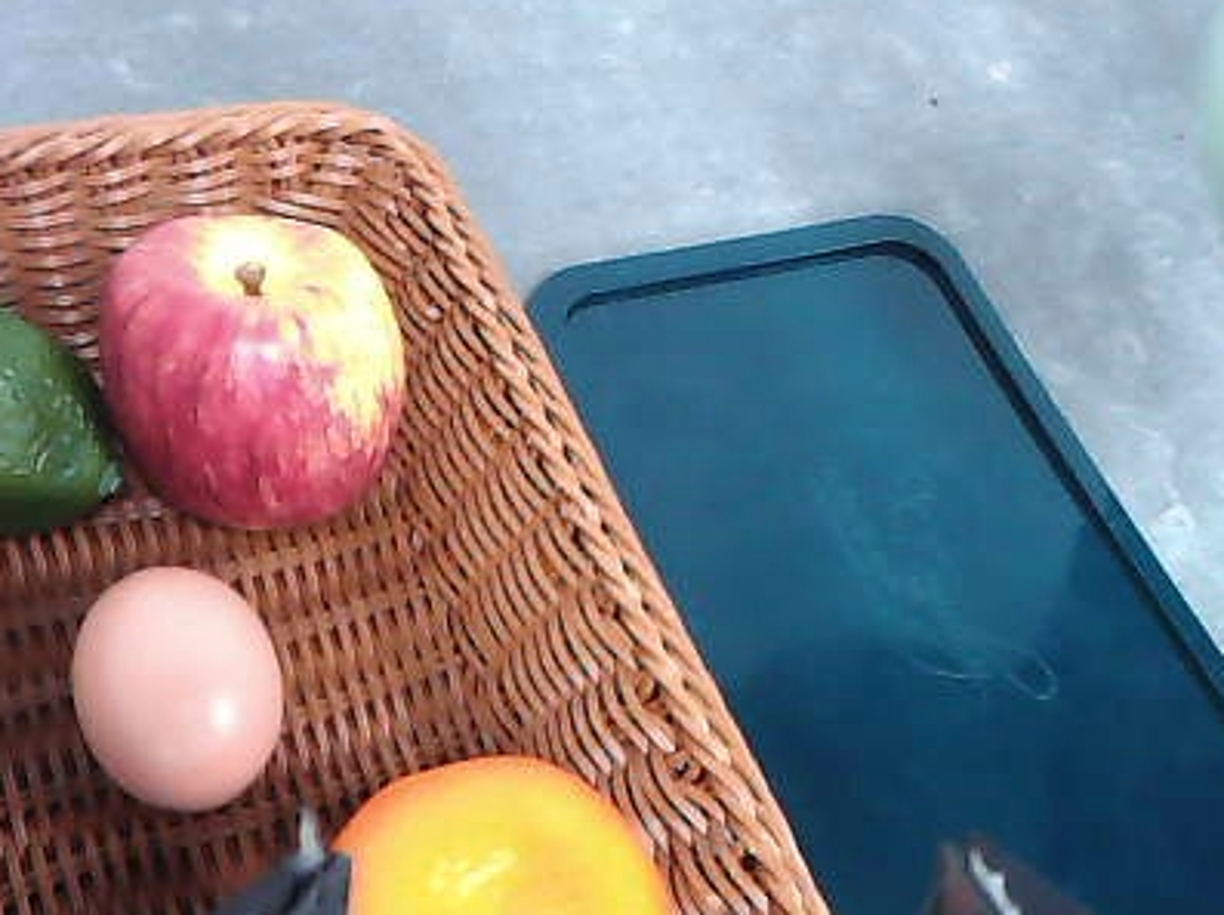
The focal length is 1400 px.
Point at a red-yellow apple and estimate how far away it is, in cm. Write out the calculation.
Pixel: (251, 328)
Edges: (251, 217), (251, 525)
Apparent size = 525 - 217 = 308 px
True size ≈ 7.5 cm
Depth = focal length · true size / apparent size = 1400 · 7.5 / 308 = 34.1 cm
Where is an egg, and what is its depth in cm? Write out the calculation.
Pixel: (174, 673)
Edges: (177, 568), (177, 808)
Apparent size = 808 - 568 = 240 px
True size ≈ 5.5 cm
Depth = focal length · true size / apparent size = 1400 · 5.5 / 240 = 32.1 cm
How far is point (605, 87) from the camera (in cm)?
51.2
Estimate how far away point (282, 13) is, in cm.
49.1
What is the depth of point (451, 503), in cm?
37.0
